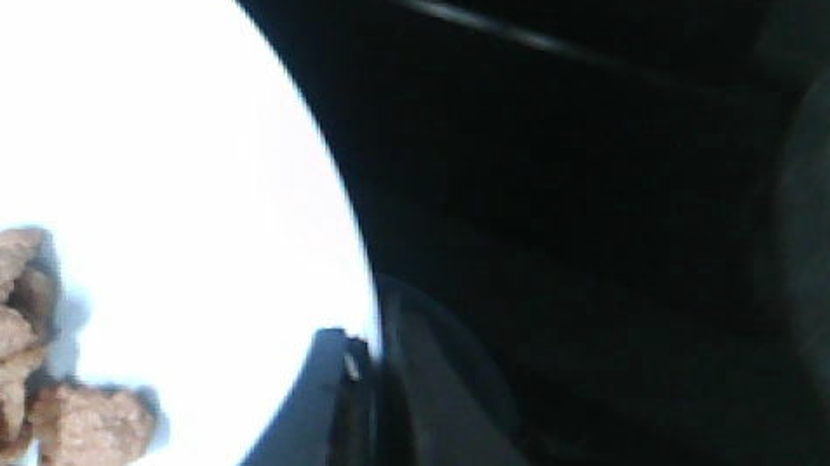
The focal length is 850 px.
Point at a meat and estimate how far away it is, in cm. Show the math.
Position in the image: (91, 432)
Endpoints: (41, 442), (154, 424)
Apparent size = sqrt((154 - 41)**2 + (442 - 424)**2) = 114 px
Actual size ~ 1.9 cm
Distance from the camera = focal length * actual size / apparent size = 850 * 1.9 / 114 = 14.2 cm
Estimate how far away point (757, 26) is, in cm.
27.5
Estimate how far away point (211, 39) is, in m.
0.12
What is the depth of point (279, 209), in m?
0.12
